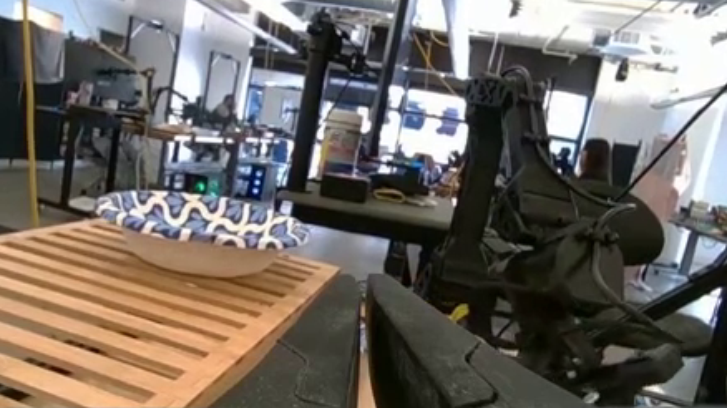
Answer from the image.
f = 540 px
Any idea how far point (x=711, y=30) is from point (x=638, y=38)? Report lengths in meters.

~0.54 m

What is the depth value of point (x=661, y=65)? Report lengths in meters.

~4.75 m

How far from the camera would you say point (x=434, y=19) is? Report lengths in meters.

~4.76 m

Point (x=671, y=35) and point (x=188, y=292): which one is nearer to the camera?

point (x=188, y=292)

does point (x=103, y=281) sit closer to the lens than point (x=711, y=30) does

yes

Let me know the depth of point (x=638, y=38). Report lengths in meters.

~4.73 m

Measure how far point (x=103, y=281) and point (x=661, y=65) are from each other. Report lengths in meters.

~5.29 m

